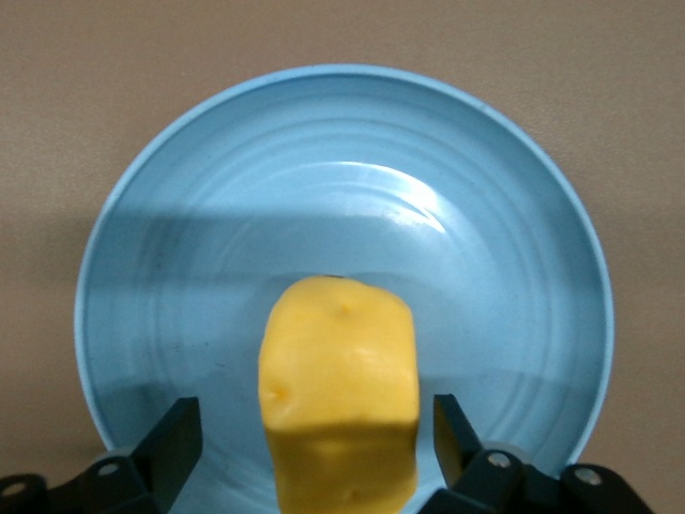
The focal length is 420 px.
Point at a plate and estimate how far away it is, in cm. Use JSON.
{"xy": [381, 177], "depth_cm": 16.0}
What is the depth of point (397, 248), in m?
0.164
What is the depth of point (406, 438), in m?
0.129
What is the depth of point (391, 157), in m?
0.156
